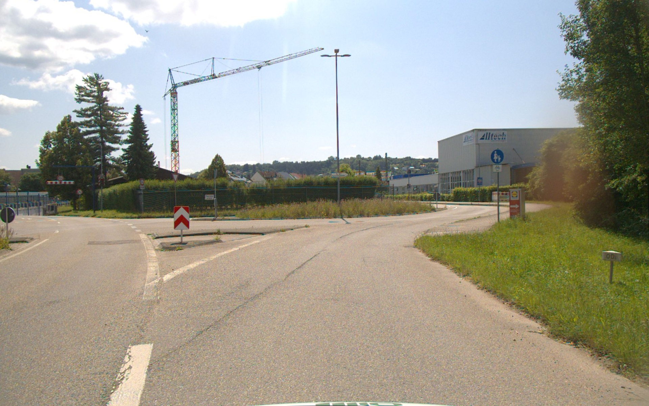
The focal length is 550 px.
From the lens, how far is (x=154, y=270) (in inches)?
468

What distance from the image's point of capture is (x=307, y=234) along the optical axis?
901 inches

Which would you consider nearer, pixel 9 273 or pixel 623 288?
pixel 623 288

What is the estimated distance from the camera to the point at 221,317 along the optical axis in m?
7.15

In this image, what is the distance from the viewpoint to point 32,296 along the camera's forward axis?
8.88 m

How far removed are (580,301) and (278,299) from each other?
428 cm

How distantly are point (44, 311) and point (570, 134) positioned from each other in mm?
26031

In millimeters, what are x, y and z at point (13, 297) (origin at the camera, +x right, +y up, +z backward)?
(-5114, -1497, -8807)

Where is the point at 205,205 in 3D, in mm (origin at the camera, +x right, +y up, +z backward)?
(-10246, -429, -45047)

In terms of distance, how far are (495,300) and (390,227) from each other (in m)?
18.2

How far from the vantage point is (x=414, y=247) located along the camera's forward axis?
1822cm

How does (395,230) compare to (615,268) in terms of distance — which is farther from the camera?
(395,230)

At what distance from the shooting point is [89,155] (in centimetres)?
7397

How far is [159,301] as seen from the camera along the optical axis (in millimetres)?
8334

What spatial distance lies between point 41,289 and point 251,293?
389cm

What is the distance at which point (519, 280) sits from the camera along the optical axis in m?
9.04

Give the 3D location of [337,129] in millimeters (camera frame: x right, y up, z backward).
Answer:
(536, 4487, -36756)

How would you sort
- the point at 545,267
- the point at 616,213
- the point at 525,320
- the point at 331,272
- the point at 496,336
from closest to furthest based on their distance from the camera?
the point at 496,336, the point at 525,320, the point at 545,267, the point at 331,272, the point at 616,213

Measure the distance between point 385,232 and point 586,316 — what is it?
17423 mm

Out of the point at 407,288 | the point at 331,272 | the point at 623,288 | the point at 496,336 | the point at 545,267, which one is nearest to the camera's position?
the point at 496,336

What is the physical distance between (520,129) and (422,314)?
235 feet

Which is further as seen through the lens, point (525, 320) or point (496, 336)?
point (525, 320)

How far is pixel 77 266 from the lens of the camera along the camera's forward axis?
13.1m
